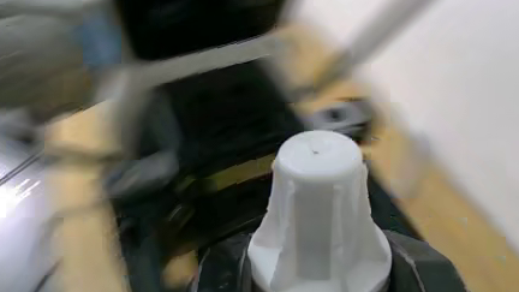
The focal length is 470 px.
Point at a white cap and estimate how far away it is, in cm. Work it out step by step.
Position in the image: (318, 252)
Opposite edges: (249, 259), (388, 246)
Size in the image = sqrt((388 - 249)^2 + (259 - 246)^2) = 140 px
Actual size ≈ 2.5 cm
Distance from the camera = focal length * actual size / size in the image = 470 * 2.5 / 140 = 8.4 cm
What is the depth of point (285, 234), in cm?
7.8
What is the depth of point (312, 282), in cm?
8.0
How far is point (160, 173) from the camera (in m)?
0.122
